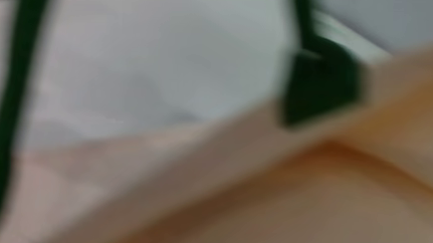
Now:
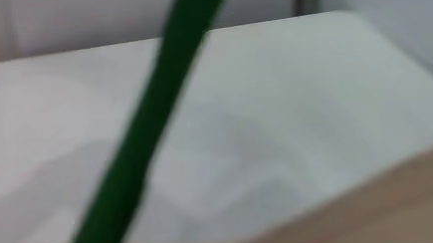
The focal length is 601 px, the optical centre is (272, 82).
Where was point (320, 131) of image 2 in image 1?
[202, 55]
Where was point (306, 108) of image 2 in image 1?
[189, 37]
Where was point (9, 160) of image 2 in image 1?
out of view
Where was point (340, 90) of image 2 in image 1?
[220, 20]
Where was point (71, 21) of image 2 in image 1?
out of view
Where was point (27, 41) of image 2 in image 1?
out of view
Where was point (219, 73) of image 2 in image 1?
[105, 15]
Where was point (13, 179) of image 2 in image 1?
out of view
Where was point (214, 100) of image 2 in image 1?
[102, 39]
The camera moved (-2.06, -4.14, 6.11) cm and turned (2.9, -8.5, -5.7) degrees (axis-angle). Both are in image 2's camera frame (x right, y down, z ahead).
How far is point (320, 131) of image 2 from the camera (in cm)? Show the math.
Same point in image 1: (202, 55)
Lens distortion: small
Without the rotation = (202, 55) rotated by (-2.9, 8.5, 5.7) degrees = (293, 83)
Disparity in y = 83 - 131 = -48 px
Pixels from centre = 83 - 82 = 1 px
Depth = (focal length × move down - pixels from centre × move ahead) / disparity = (601 × (-4.14) - 1 × 6.11) / (-48) = (-2488.14 - 6.11) / (-48) = -2494.25 / (-48) = 52.0 cm
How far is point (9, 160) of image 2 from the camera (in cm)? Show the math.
Same point in image 1: out of view, so can't triangulate
Estimated depth ≈ 48.9 cm
